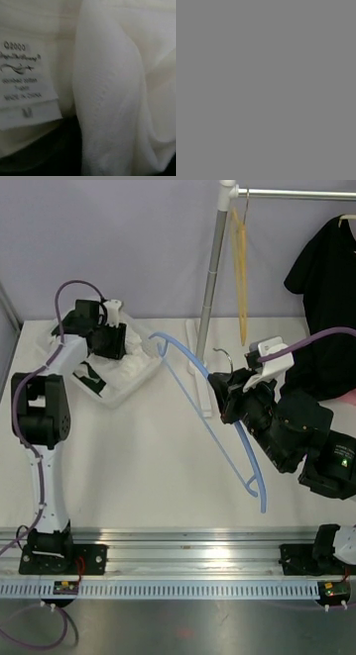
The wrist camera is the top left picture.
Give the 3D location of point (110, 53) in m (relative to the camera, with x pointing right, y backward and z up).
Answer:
(0.008, -0.086, 0.012)

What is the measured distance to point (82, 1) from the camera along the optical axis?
10.0 centimetres

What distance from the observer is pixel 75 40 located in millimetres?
109

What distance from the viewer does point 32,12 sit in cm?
11.2

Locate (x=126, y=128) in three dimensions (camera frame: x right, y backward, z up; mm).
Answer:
(14, -85, -14)

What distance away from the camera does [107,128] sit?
86 mm

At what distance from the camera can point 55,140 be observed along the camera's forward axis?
0.314 feet

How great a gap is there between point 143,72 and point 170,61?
0.046ft

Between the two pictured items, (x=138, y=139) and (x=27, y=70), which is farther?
(x=27, y=70)

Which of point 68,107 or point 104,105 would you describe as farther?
point 68,107

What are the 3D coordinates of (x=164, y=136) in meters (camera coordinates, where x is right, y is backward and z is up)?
(0.028, -0.087, -0.018)

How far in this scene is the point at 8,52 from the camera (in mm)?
107

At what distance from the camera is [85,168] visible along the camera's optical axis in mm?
90

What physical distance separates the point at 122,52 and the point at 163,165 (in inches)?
1.71

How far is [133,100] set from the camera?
0.086m

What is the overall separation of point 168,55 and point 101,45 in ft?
0.094

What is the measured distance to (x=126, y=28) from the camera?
0.312 feet

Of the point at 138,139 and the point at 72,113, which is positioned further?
the point at 72,113
